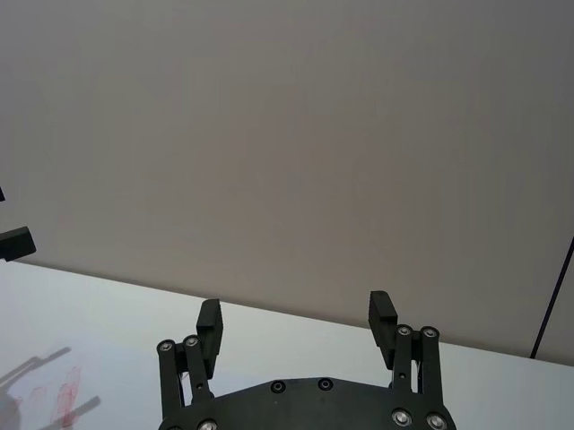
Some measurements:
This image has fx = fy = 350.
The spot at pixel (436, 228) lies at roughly 0.358 metres from the camera.
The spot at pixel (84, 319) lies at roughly 0.432 metres from the camera.
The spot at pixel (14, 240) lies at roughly 0.234 metres from the camera.
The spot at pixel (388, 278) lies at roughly 0.393 metres from the camera.
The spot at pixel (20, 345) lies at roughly 0.394 metres from the camera.
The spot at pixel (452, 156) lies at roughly 0.327 metres from the camera.
